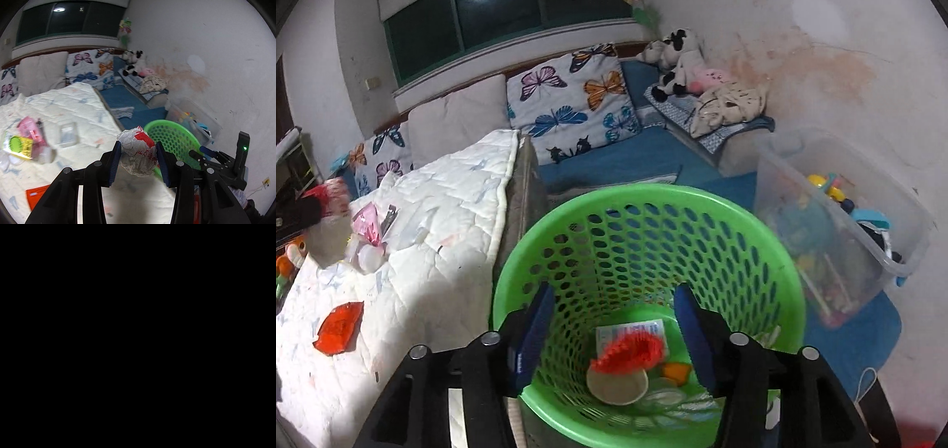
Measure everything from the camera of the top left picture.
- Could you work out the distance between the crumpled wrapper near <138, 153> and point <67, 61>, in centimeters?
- 113.6 cm.
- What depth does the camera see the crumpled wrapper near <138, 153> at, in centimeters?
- 10.8 cm.
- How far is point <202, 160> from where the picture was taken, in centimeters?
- 18.8 cm.
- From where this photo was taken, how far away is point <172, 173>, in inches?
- 2.8 in.
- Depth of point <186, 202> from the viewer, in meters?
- 0.040 m.
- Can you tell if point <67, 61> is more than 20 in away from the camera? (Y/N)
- Y.
